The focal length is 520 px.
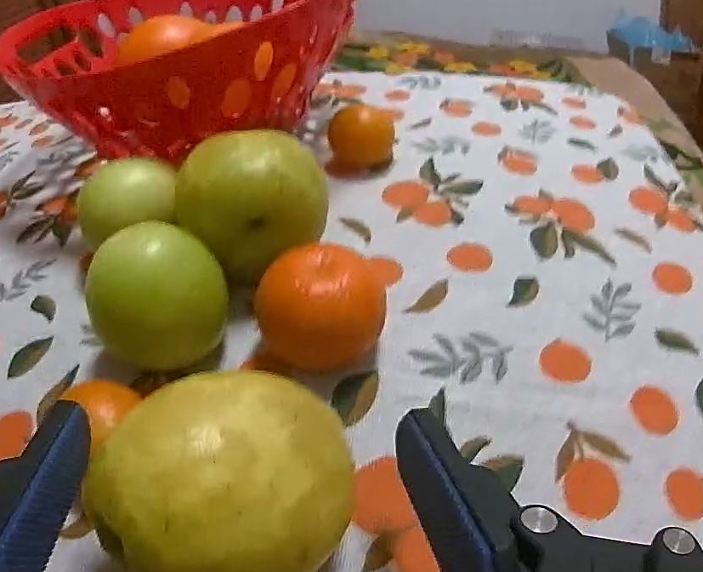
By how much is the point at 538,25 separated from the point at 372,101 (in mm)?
1970

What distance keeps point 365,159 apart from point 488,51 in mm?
1192

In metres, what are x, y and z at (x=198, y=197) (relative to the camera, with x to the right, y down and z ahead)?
(-0.056, -0.033, 0.186)

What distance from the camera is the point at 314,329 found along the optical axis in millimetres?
165

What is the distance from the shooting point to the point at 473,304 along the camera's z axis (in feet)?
0.68

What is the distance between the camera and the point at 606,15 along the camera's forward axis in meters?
1.80

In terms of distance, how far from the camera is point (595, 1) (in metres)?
1.77

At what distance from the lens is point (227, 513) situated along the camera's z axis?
0.09 m

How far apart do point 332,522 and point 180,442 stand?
0.123ft

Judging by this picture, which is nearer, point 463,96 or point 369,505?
point 369,505

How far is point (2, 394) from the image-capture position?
17.4cm

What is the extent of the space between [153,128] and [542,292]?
7.76 inches

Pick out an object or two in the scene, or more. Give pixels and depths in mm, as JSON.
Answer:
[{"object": "tablecloth", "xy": [555, 305], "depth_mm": 204}]

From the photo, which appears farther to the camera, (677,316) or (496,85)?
(496,85)

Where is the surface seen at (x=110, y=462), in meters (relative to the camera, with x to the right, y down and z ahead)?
(-0.049, 0.038, 0.097)

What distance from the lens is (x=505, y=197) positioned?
0.865 feet

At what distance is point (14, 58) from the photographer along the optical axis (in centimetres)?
26.2

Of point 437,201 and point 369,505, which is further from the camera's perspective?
point 437,201
